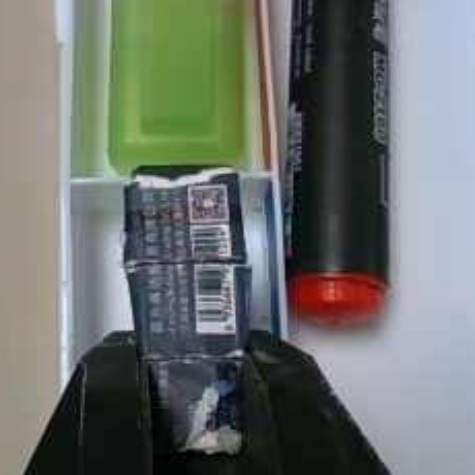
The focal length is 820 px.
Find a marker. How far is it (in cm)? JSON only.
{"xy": [341, 67], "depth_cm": 14.6}
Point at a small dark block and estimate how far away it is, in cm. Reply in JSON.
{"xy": [188, 261], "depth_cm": 11.2}
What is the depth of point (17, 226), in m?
0.158
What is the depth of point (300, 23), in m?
0.152
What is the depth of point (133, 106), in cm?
15.1
